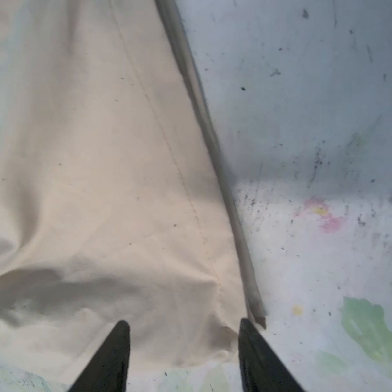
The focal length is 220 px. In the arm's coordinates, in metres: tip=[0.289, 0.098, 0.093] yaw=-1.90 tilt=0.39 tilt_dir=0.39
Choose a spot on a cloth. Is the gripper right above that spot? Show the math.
Cloth: pixel (65, 186)
Going straight down, the gripper lands at: (204, 256)
Error right in the picture ≈ -0.116 m
Error up in the picture ≈ 0.047 m
Picture right, in the arm's axes = (cos(yaw), sin(yaw)) = (cos(-1.90), sin(-1.90)) = (-0.323, -0.946)
Picture up, in the arm's axes = (-sin(yaw), cos(yaw)) = (0.946, -0.323)
Move = error right × picture right + error up × picture up = -0.116 × (-0.323, -0.946) + 0.047 × (0.946, -0.323) = (0.082, 0.095) m
New position = tip + move = (0.289, 0.098) + (0.082, 0.095) = (0.371, 0.193) m
Distance to move = √(0.082² + 0.095²) = 0.125 m
Lined up (within 0.02 m)? 0.125 ≥ 0.02, so no
